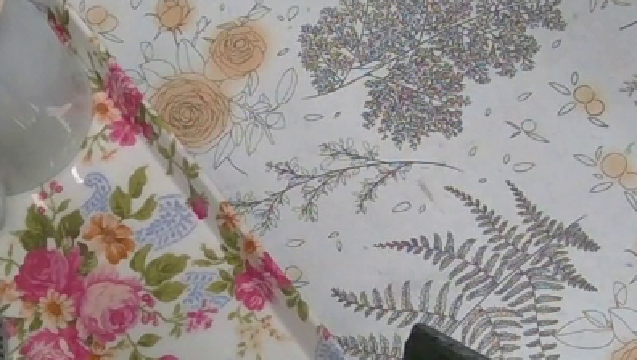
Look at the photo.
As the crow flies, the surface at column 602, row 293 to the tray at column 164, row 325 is 8 inches.
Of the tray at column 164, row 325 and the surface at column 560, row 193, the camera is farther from the surface at column 560, row 193.
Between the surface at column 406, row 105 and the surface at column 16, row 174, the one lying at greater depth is the surface at column 406, row 105.
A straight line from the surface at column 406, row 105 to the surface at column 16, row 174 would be 7 inches long.
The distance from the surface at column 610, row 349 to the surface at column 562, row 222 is 2 inches.
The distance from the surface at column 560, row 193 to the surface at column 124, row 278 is 8 inches.
